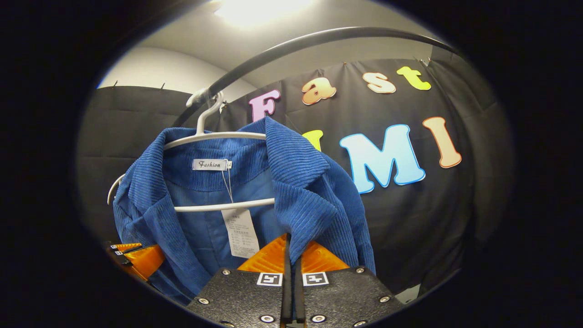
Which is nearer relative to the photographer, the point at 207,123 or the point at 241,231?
the point at 241,231

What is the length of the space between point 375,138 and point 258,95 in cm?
95.6

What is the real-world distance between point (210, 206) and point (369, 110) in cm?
83.9

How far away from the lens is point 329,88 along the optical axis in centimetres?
80.3

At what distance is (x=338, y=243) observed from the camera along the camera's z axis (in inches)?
5.15

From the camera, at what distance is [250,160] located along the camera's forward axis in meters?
0.191

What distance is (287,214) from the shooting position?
134 millimetres

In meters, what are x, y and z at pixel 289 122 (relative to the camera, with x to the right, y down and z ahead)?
(-0.022, -0.329, 0.897)

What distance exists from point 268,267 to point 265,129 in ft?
0.548

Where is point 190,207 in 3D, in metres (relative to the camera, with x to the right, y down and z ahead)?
(-0.126, 0.057, 0.140)

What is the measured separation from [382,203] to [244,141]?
0.626 m

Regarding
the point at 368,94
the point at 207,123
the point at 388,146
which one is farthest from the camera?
the point at 207,123

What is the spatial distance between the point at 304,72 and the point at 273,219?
3.920 ft

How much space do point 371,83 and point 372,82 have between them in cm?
1.2

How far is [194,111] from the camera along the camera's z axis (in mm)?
193

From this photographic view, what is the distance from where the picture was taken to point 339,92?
0.771 m

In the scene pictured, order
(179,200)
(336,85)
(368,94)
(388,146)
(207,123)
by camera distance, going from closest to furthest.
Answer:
(179,200), (388,146), (368,94), (336,85), (207,123)

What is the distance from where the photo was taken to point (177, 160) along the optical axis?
0.496ft

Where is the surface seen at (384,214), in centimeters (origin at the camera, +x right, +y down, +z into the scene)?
(40.9, 24.2, 52.5)

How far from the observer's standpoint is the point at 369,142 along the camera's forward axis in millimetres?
630

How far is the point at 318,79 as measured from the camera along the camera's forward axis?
0.854 m

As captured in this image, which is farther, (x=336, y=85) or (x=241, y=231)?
(x=336, y=85)

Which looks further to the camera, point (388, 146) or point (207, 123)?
point (207, 123)
